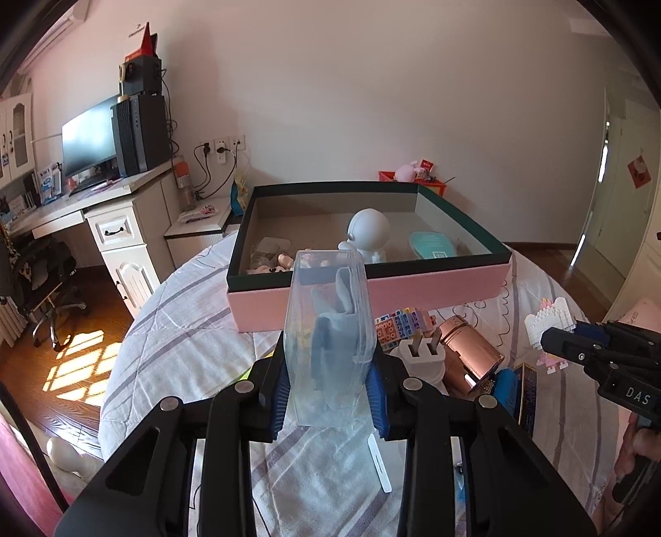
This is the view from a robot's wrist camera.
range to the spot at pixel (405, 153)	1.309 m.
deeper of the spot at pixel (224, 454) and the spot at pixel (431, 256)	The spot at pixel (431, 256).
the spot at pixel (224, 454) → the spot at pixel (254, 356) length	0.149 m.
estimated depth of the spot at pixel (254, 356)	0.191 m.
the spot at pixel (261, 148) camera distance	1.199 m.
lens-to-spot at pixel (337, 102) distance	1.111 m.
